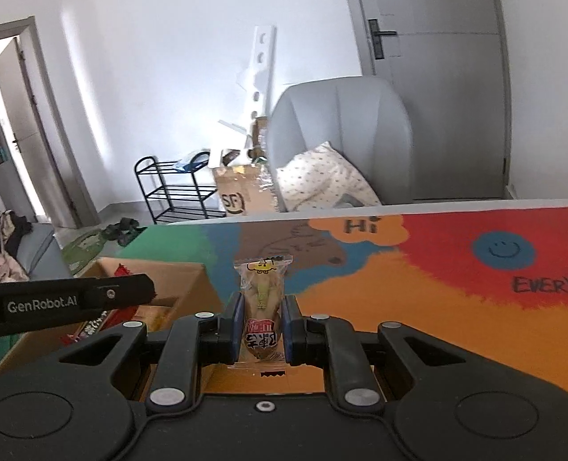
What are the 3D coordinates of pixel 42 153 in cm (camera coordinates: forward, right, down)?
(241.6, -221.5, -70.3)

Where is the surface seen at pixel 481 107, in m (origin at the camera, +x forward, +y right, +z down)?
(1.598, 1.164, -0.701)

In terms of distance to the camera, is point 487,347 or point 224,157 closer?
point 487,347

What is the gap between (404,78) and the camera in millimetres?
1663

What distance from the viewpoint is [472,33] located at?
1.385 m

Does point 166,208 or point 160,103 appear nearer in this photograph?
point 160,103

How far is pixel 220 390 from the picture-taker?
0.966 ft

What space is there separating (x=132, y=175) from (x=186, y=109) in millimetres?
865

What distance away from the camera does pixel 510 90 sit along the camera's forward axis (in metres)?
1.456

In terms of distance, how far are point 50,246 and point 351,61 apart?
1.945 meters

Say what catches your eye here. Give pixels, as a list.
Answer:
- clear-wrapped tan snack (263, 306)

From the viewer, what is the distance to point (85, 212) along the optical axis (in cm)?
270.4

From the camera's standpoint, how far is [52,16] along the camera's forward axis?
1.906 m

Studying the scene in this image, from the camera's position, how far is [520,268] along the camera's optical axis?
1.125 feet

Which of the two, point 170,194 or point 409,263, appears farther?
point 170,194

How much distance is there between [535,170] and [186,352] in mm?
1824

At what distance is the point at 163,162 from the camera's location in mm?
2430

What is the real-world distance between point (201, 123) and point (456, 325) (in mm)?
2165
